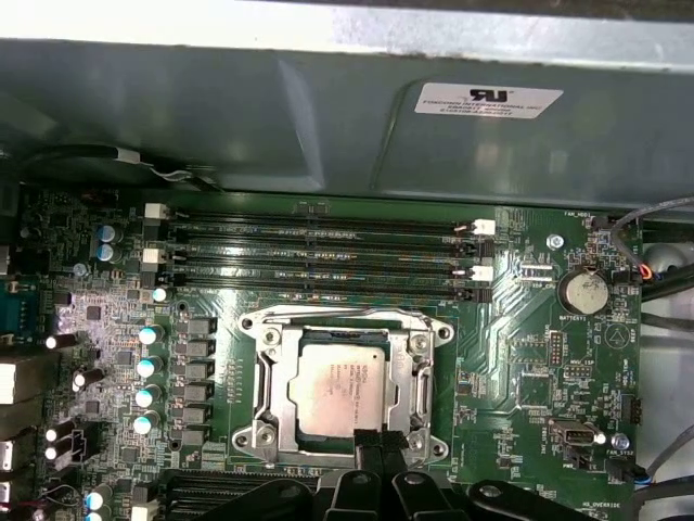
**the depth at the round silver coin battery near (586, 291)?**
0.201 m

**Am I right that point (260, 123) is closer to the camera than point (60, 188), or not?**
yes

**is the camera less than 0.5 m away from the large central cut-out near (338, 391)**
yes

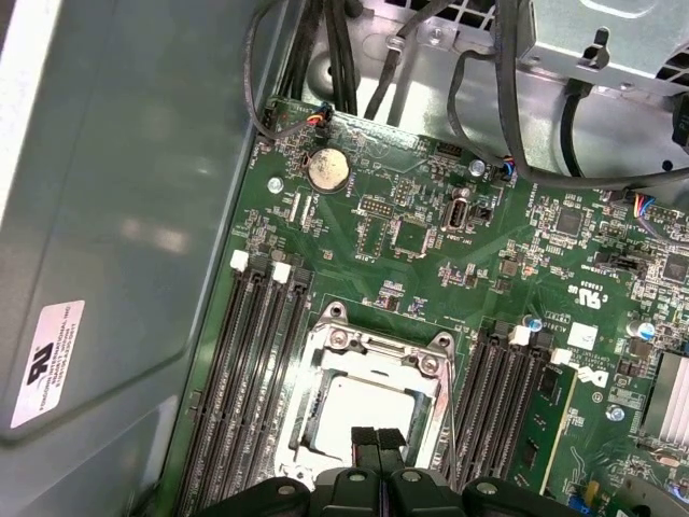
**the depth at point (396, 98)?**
0.228 m

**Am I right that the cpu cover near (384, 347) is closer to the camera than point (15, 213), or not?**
no

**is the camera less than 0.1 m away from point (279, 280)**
no

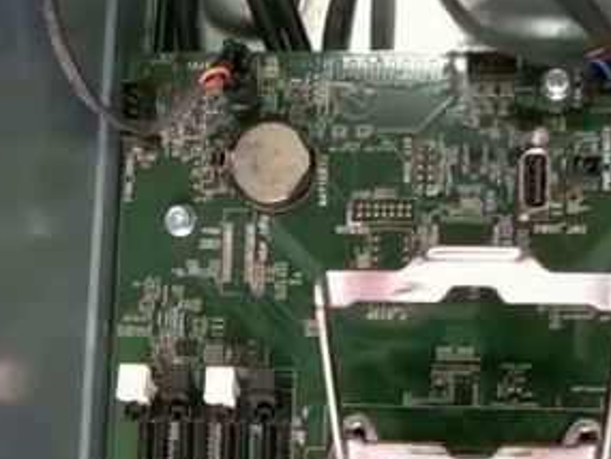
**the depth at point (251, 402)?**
0.203 m

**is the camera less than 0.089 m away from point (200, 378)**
no

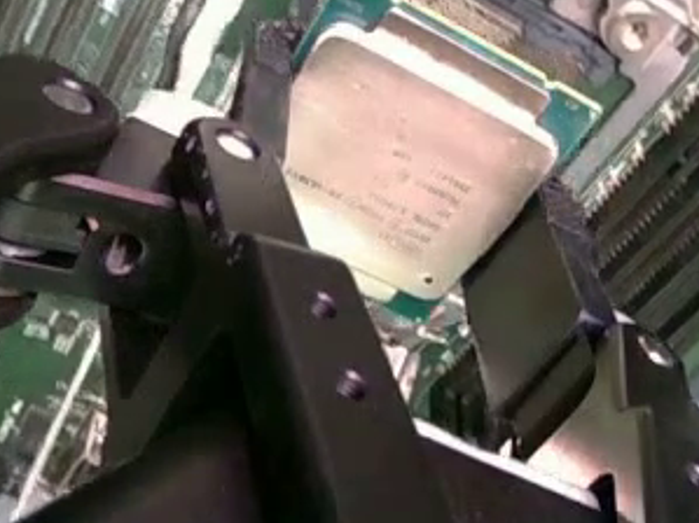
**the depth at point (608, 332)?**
0.127 m

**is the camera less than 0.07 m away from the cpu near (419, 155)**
no

